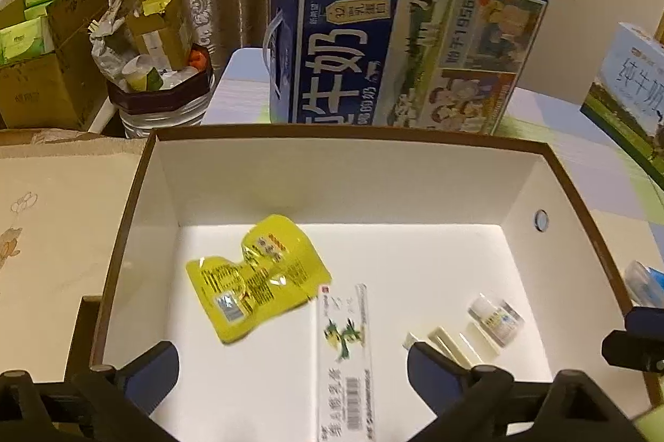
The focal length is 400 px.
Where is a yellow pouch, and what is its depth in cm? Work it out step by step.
Location: (255, 275)
Edges: (203, 308), (313, 245)
Size in pixels = sqrt((313 - 203)^2 + (308 - 245)^2) = 127 px
Real size: about 10.6 cm
Distance = focal length * real size / size in pixels = 400 * 10.6 / 127 = 33.4 cm
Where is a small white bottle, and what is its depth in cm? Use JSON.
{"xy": [495, 320], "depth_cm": 30.6}
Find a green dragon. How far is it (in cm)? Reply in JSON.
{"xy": [345, 341], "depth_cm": 28.6}
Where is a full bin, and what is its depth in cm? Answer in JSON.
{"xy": [159, 72], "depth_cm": 93.4}
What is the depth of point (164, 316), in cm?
31.1
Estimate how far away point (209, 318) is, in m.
0.322
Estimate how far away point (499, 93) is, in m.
0.404
